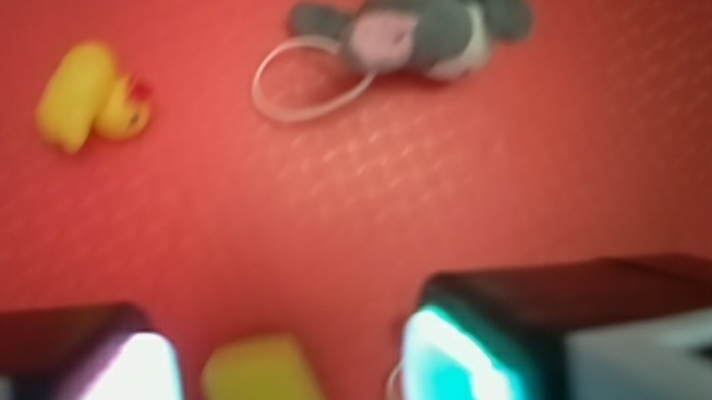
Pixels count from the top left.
<question>width of the yellow duck at (86, 97)?</question>
<answer>2.8 centimetres.</answer>
<question>From where this photo was taken, how far away is the yellow duck at (86, 97)?</question>
<answer>13.8 centimetres.</answer>
